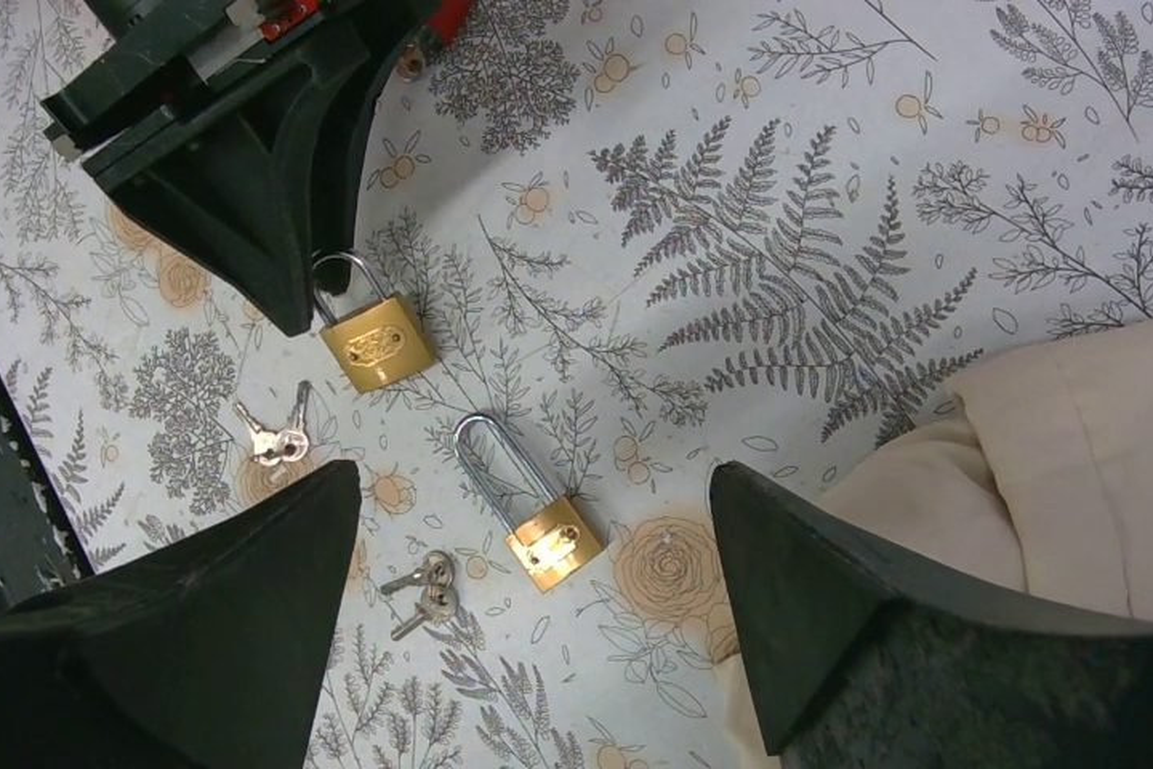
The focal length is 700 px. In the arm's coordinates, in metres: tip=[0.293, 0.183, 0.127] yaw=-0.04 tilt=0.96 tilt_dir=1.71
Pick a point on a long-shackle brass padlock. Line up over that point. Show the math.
Long-shackle brass padlock: at (553, 540)
Going straight down, the gripper lands at: (615, 459)
Offset right in the picture ≈ -0.022 m
Offset up in the picture ≈ -0.031 m
Picture right, in the arm's axes = (cos(yaw), sin(yaw)) = (cos(-0.04), sin(-0.04)) = (0.999, -0.040)
Picture up, in the arm's axes = (-sin(yaw), cos(yaw)) = (0.040, 0.999)
Move = offset right · picture right + offset up · picture up = -0.022 · (0.999, -0.040) + (-0.031) · (0.040, 0.999) = (-0.023, -0.030) m
Goal = tip + move = (0.293, 0.183) + (-0.023, -0.030) = (0.270, 0.153) m
Length of the move = √((-0.023)² + (-0.030)²) = 0.038 m
Already lined up (within 0.02 m)? 0.038 ≥ 0.02, so no
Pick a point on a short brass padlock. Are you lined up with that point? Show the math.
Short brass padlock: at (375, 340)
Going straight down, the gripper lands at: (615, 459)
Offset right in the picture ≈ -0.094 m
Offset up in the picture ≈ 0.047 m
Picture right, in the arm's axes = (cos(yaw), sin(yaw)) = (cos(-0.04), sin(-0.04)) = (0.999, -0.040)
Picture up, in the arm's axes = (-sin(yaw), cos(yaw)) = (0.040, 0.999)
Move = offset right · picture right + offset up · picture up = -0.094 · (0.999, -0.040) + 0.047 · (0.040, 0.999) = (-0.092, 0.051) m
Goal = tip + move = (0.293, 0.183) + (-0.092, 0.051) = (0.201, 0.234) m
Length of the move = √((-0.092)² + 0.051²) = 0.105 m
Lined up (within 0.02 m)? 0.105 ≥ 0.02, so no
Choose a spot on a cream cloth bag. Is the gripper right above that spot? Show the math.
Cream cloth bag: at (1086, 465)
Going straight down, the gripper lands at: (615, 459)
Offset right in the picture ≈ 0.137 m
Offset up in the picture ≈ -0.001 m
Picture right, in the arm's axes = (cos(yaw), sin(yaw)) = (cos(-0.04), sin(-0.04)) = (0.999, -0.040)
Picture up, in the arm's axes = (-sin(yaw), cos(yaw)) = (0.040, 0.999)
Move = offset right · picture right + offset up · picture up = 0.137 · (0.999, -0.040) + (-0.001) · (0.040, 0.999) = (0.137, -0.006) m
Goal = tip + move = (0.293, 0.183) + (0.137, -0.006) = (0.430, 0.177) m
Length of the move = √(0.137² + (-0.006)²) = 0.137 m
Lined up (within 0.02 m)? 0.137 ≥ 0.02, so no
